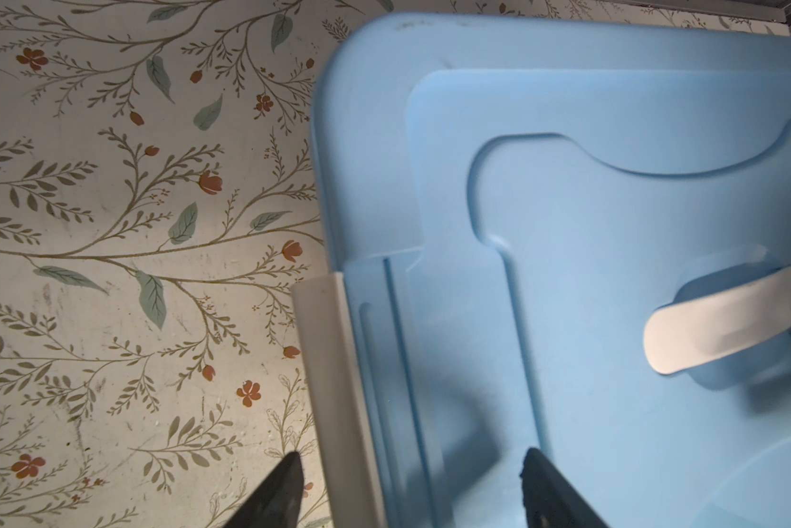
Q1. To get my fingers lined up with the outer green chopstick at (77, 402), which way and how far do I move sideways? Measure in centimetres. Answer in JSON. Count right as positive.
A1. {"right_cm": null}

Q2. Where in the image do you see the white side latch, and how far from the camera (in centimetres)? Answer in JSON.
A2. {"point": [331, 376], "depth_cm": 9.0}

